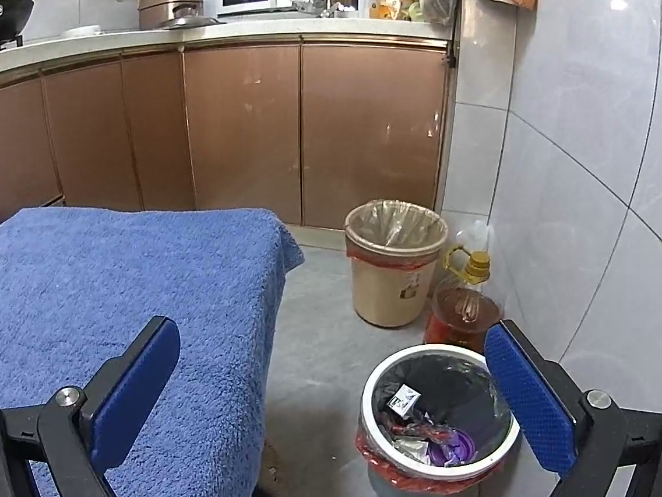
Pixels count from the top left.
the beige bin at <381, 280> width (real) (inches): 9
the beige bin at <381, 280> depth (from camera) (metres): 0.89
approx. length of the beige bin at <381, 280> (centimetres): 36
